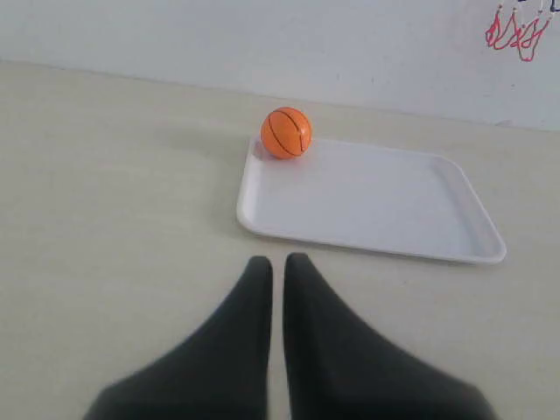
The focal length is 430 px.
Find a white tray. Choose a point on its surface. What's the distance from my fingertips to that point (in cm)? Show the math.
Where the fingertips would meet: pixel (284, 305), depth ≈ 12.0 cm
White tray: pixel (384, 227), depth ≈ 42.9 cm
Ahead = object depth − fingertip depth = 42.9 − 12.0 = 30.9 cm
Right of the fingertips ≈ 10.4 cm
Down from the fingertips ≈ 0.5 cm
Straight-line distance = √(ahead² + right² + down²) = √(30.9² + 10.4² + 0.5²) = 32.6 cm
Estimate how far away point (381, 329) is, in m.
0.327
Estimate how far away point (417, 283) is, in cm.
37.3
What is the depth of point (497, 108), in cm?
67.2
